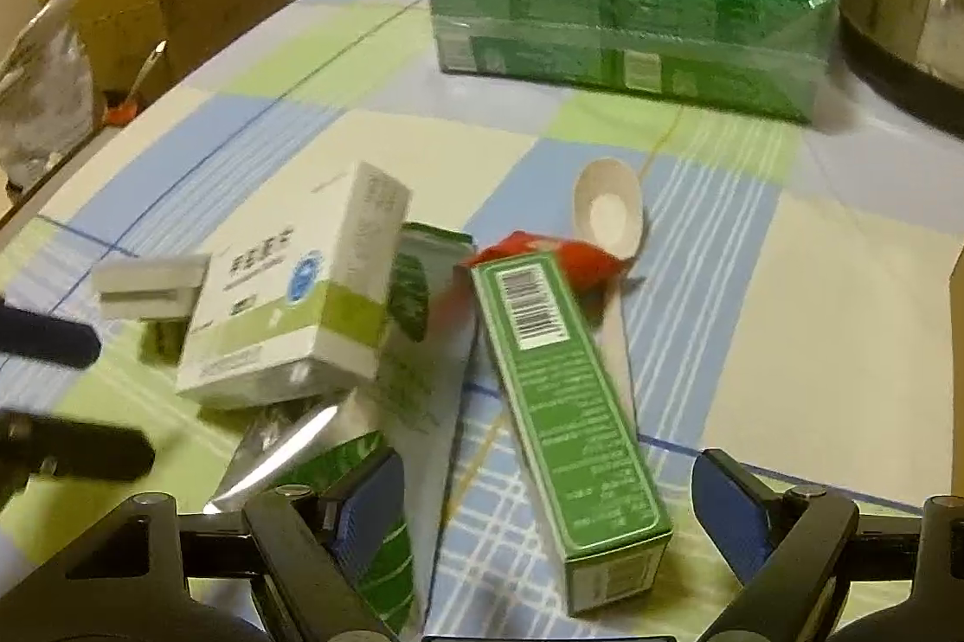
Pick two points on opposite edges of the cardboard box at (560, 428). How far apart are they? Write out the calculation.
Actual size ≈ 3.0 cm
Edge pixels: (519, 442), (619, 408)
Size in pixels = sqrt((619 - 519)^2 + (442 - 408)^2) = 106 px
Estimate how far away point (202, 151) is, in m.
0.406
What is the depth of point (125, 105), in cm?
93.5
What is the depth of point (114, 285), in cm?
24.9
